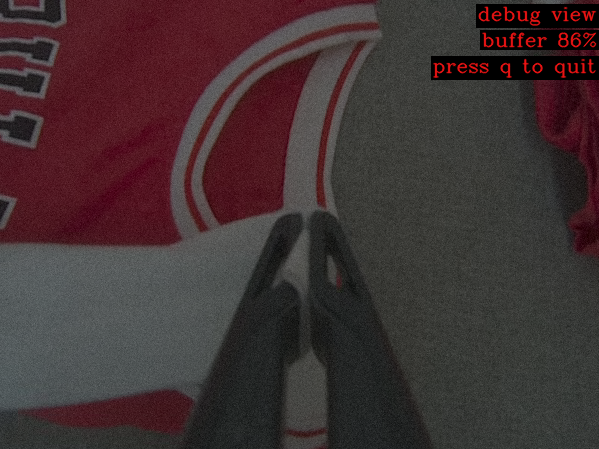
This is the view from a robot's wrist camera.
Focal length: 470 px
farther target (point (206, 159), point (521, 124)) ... Point (521, 124).
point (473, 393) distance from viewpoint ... 195 mm.
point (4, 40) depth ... 201 mm.
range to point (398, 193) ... 213 mm.
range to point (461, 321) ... 202 mm.
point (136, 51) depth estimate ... 210 mm.
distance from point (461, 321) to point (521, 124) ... 109 mm.
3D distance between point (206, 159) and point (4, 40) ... 101 mm.
